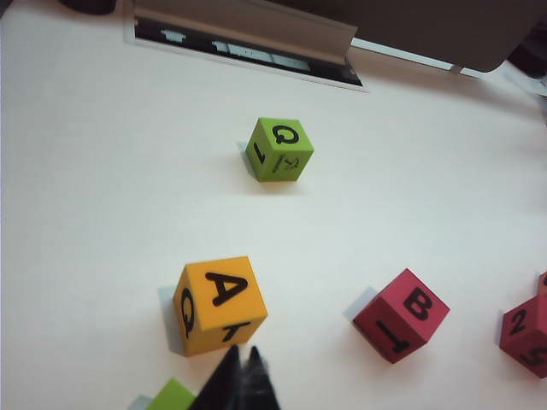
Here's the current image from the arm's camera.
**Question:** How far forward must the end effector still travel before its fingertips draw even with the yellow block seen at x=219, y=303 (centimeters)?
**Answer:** 13.7 centimeters

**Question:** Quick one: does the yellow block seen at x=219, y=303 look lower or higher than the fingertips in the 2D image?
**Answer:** higher

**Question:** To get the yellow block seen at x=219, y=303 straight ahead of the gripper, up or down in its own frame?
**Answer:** down

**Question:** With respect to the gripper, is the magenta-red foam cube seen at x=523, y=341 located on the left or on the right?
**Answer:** right

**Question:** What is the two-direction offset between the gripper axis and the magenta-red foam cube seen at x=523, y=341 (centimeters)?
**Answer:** 24.8 centimeters right / 22.5 centimeters down

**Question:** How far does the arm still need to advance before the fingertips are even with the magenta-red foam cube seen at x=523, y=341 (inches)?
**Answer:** 8.3 inches

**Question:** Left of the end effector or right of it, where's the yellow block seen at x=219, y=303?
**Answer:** left

